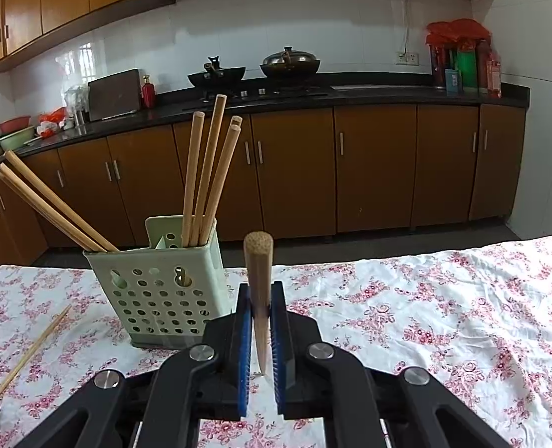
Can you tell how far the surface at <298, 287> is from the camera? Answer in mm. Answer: About 410 mm.
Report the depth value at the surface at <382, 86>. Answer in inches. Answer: Approximately 64.6 in.
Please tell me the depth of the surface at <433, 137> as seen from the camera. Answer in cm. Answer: It's 133.0 cm away.
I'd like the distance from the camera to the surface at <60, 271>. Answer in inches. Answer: The surface at <60, 271> sits about 18.5 in away.
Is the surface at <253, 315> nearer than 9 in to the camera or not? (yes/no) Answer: yes
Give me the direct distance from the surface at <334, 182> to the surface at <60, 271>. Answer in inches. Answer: I'd say 48.9 in.
